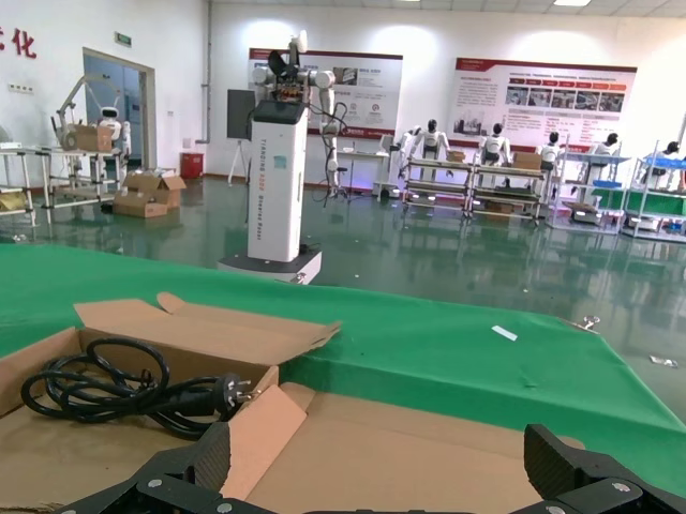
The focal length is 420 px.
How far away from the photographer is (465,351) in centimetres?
59.8

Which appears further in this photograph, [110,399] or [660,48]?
[660,48]

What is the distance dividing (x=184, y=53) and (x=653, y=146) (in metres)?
6.97

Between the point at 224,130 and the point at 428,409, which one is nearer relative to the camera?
the point at 428,409

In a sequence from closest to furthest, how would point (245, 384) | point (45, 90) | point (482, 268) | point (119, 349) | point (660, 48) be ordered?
point (245, 384), point (119, 349), point (482, 268), point (45, 90), point (660, 48)

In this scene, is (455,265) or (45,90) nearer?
(455,265)

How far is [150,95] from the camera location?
6.05 meters

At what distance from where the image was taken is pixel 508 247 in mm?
4528

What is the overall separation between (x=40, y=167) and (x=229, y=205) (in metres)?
2.09

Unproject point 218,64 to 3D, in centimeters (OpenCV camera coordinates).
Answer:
(-204.2, -313.1, 669.8)

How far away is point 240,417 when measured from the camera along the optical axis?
1.112 ft

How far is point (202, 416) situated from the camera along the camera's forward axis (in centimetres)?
40.5

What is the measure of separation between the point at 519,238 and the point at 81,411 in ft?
16.96

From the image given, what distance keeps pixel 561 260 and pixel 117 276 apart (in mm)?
4313

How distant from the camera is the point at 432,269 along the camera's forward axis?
144.61 inches

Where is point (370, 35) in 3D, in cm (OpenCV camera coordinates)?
(36.9, -330.3, 615.5)

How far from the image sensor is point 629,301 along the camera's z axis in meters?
3.24

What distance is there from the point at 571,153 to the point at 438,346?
6231mm

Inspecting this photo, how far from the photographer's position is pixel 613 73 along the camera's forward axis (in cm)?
572.2

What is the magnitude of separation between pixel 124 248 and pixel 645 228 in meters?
6.07

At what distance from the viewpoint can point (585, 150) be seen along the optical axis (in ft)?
19.59

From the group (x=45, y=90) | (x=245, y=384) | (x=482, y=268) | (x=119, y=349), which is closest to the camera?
(x=245, y=384)

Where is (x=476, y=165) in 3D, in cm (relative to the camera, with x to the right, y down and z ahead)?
(178.7, -128.5, 571.6)
